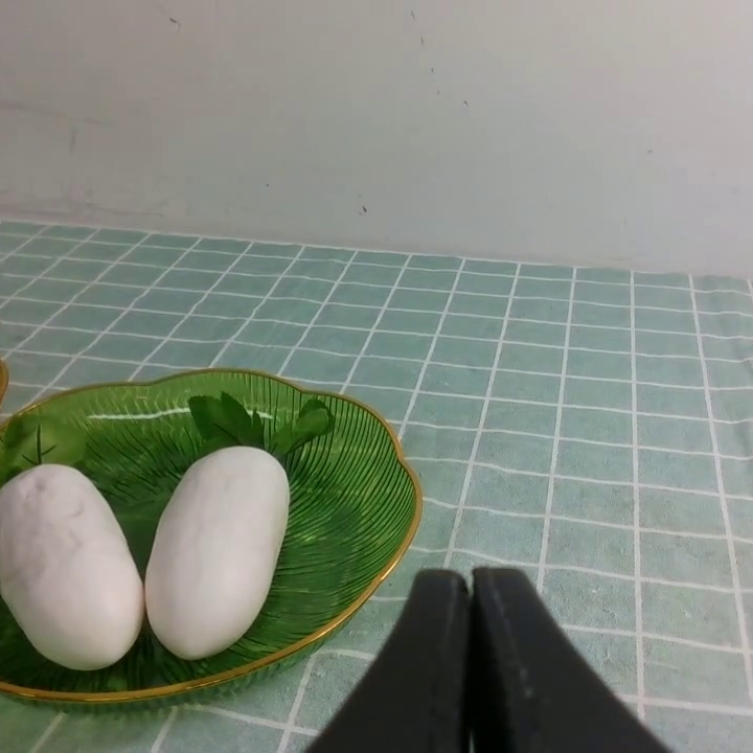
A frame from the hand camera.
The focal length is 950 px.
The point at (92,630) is 3 cm above the work surface.
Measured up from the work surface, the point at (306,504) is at 0 cm.
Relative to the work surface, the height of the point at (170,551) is 5 cm.
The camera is 32 cm above the work surface.
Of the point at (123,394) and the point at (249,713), the point at (249,713) is lower.
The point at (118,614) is 3 cm above the work surface.
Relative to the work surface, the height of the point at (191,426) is 2 cm.
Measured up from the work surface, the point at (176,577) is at 4 cm.
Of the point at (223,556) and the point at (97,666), the point at (223,556) is higher.
